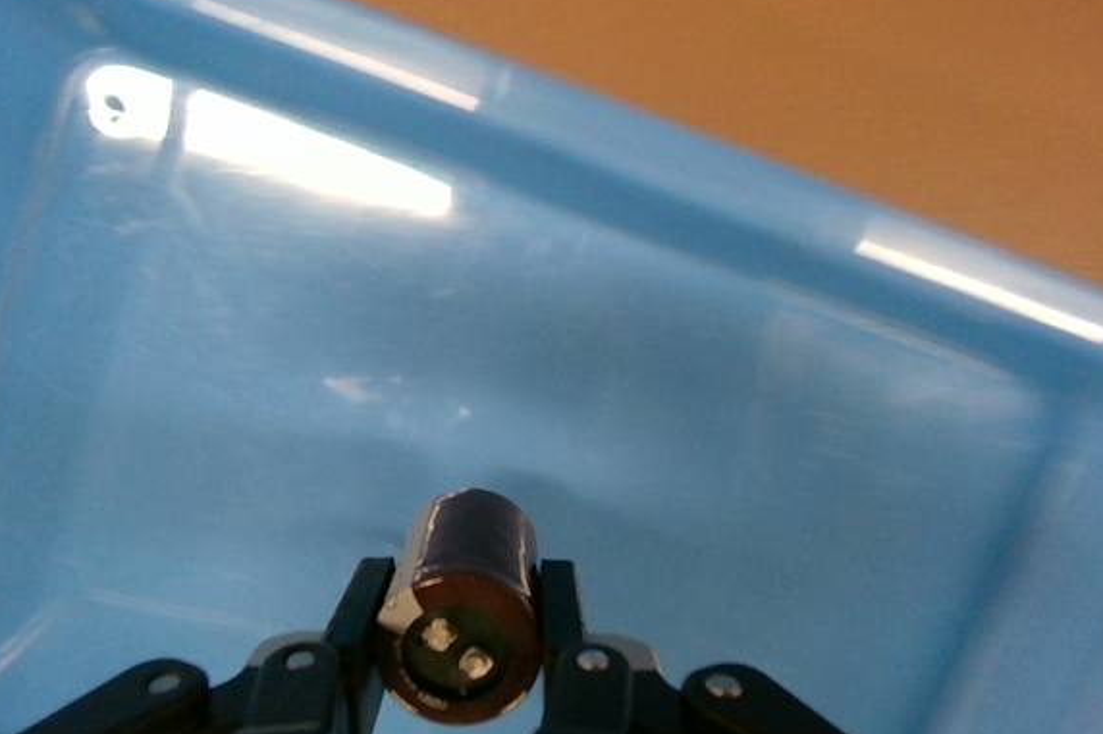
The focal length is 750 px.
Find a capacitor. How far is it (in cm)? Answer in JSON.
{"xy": [461, 607], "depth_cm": 12.7}
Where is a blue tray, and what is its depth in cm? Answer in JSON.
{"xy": [469, 322], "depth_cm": 19.8}
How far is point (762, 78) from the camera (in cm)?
19.3
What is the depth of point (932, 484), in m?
0.209
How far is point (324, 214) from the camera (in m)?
0.193
